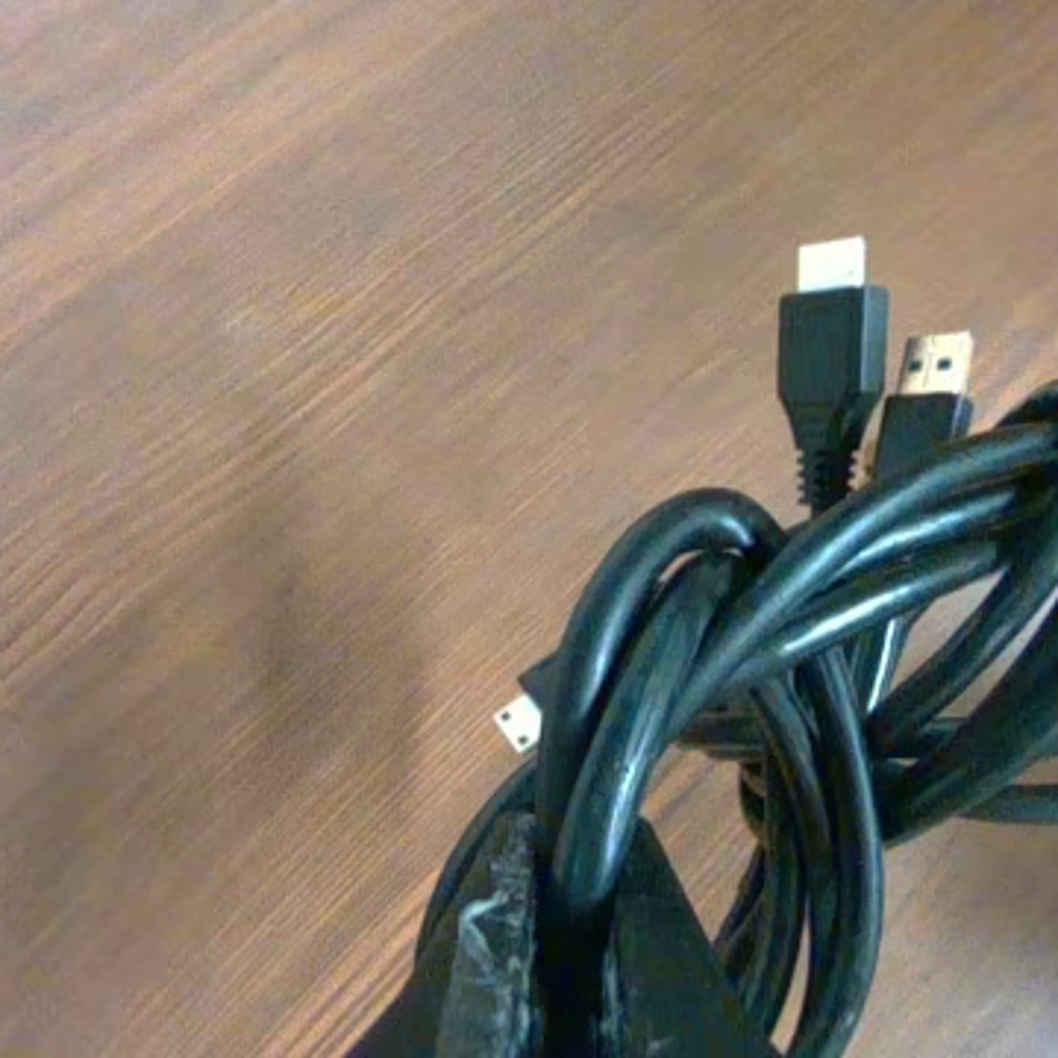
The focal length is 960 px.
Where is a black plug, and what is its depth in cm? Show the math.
Pixel: (836, 312)
Opposite edges: (780, 374), (883, 374)
Size in the image = 883 - 780 = 103 px
Actual size ≈ 1.9 cm
Depth = focal length · actual size / size in the image = 960 · 1.9 / 103 = 17.7 cm
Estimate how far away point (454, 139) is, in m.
0.380
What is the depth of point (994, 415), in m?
0.354
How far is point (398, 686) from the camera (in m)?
0.299
